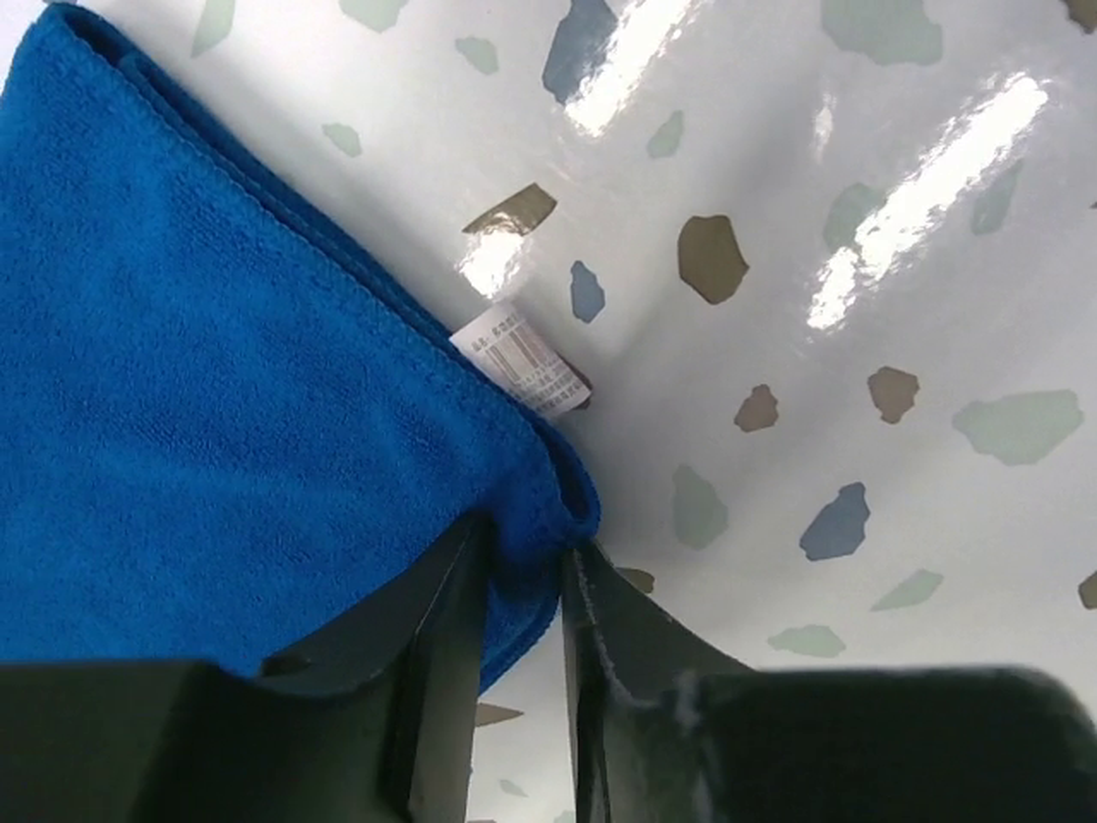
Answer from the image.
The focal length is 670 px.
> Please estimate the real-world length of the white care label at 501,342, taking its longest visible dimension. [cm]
Around 2.6 centimetres, longest side.
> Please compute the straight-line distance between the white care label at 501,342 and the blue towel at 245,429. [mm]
Around 60 millimetres.
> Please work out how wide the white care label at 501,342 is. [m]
Somewhere near 0.013 metres.
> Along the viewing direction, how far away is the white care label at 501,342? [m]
About 0.136 metres.
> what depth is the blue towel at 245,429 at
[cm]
Around 14.6 centimetres.
